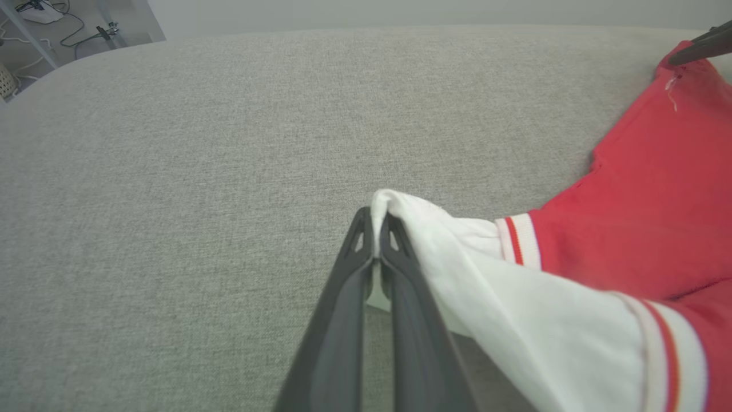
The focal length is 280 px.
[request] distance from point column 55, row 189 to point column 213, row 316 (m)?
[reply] It's about 0.147 m.
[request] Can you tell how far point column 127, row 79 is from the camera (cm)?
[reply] Close to 24.3 cm.
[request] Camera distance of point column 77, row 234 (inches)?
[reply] 5.8 in or so.
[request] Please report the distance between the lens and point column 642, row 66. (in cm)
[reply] About 25.7 cm.
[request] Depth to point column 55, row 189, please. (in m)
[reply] That's 0.167 m.
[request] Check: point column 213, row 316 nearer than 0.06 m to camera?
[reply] nope
